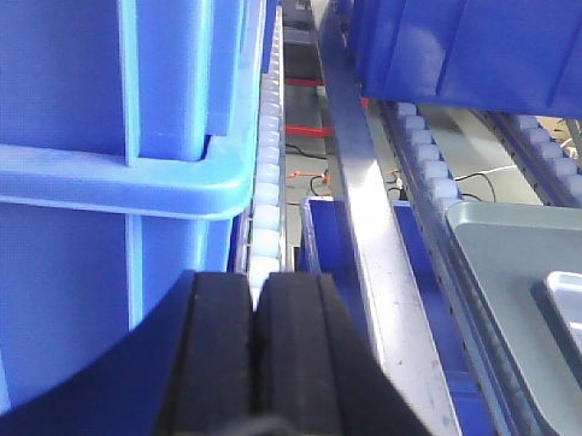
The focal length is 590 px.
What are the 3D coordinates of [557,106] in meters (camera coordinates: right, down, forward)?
(0.316, -0.134, 0.739)

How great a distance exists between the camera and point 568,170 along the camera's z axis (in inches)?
26.25

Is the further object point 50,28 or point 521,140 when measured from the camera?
point 521,140

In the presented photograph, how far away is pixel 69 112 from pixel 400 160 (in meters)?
0.469

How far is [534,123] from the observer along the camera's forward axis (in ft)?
2.454

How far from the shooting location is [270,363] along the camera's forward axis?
87 millimetres

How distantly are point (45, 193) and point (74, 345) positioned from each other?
0.331ft

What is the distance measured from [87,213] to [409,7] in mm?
524

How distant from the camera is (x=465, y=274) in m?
0.453

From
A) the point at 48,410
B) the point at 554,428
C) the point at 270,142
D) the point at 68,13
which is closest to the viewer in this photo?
the point at 48,410

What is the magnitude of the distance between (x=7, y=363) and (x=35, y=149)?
0.412ft

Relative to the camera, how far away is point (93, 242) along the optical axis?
24.0 cm

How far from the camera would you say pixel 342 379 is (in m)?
0.084

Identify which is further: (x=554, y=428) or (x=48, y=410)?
(x=554, y=428)

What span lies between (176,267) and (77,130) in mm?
73

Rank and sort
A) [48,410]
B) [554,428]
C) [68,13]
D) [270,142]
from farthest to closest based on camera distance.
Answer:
[270,142], [554,428], [68,13], [48,410]

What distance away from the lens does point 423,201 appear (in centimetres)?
56.5

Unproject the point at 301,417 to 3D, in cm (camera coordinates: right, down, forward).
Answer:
(0.1, 2.5, 7.7)

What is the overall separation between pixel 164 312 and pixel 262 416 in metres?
0.027

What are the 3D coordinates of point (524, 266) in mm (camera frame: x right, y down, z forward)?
(172, 35, 463)

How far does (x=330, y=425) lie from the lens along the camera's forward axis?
0.245 feet

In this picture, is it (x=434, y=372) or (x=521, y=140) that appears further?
(x=521, y=140)

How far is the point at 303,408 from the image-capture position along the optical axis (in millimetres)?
78
